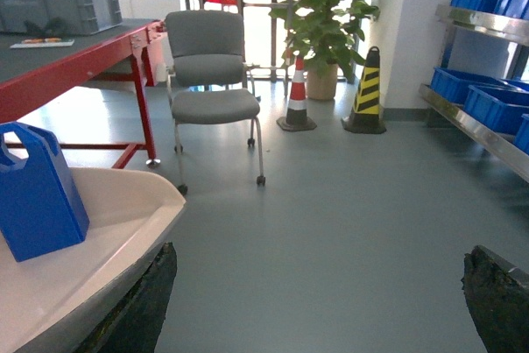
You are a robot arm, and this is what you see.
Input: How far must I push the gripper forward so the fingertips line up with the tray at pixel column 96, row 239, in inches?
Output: 5.0 inches.
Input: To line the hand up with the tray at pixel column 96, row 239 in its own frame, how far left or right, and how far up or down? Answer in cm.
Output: Left 15.7 centimeters, down 10.5 centimeters.
